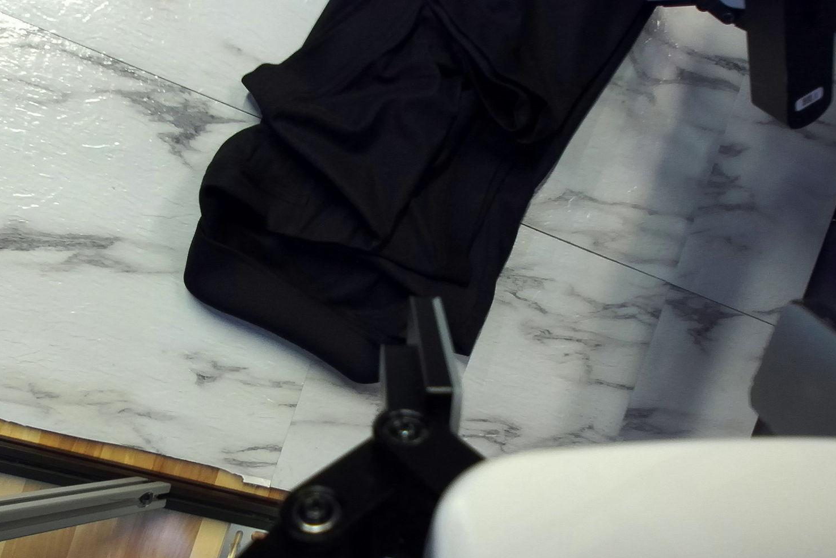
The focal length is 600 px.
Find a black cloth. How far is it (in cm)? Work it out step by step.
Location: (367, 192)
Opposite edges: (256, 69), (527, 204)
Size in the image = √((527 - 256)² + (204 - 69)²) = 303 px
True size ≈ 24.1 cm
Depth = focal length · true size / size in the image = 600 · 24.1 / 303 = 47.7 cm
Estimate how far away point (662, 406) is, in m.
0.582
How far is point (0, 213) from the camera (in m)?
0.416
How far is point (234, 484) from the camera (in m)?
0.483
